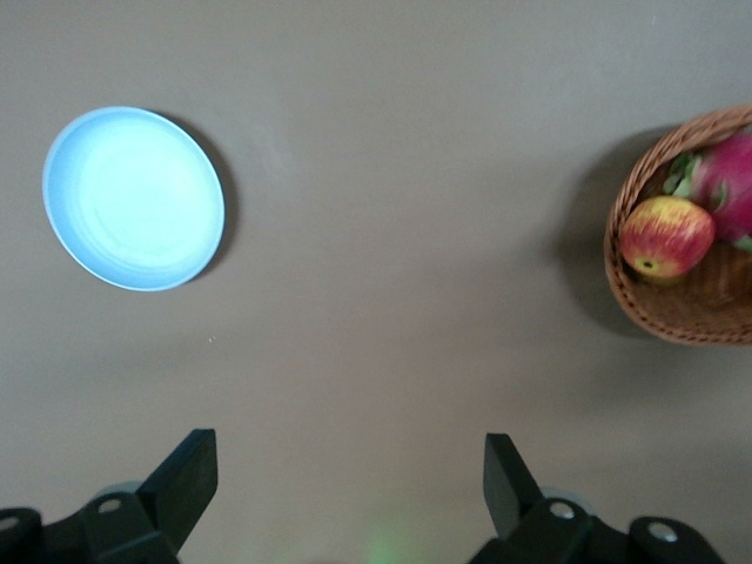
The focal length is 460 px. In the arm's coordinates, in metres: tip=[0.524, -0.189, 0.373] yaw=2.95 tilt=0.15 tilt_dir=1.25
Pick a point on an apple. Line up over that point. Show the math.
Apple: at (666, 235)
Going straight down, the gripper lands at: (377, 263)
Error right in the image ≈ 0.259 m
Error up in the image ≈ 0.044 m
Image right, in the arm's axes = (cos(yaw), sin(yaw)) = (cos(2.95), sin(2.95)) = (-0.982, 0.190)
Image up, in the arm's axes = (-sin(yaw), cos(yaw)) = (-0.190, -0.982)
Move = error right × image right + error up × image up = 0.259 × (-0.982, 0.190) + 0.044 × (-0.190, -0.982) = (-0.263, 0.006) m
Goal = tip + move = (0.524, -0.189) + (-0.263, 0.006) = (0.261, -0.183) m
Length of the move = √((-0.263)² + 0.006²) = 0.263 m
Lined up before moving (within 0.02 m)? 0.263 ≥ 0.02, so no
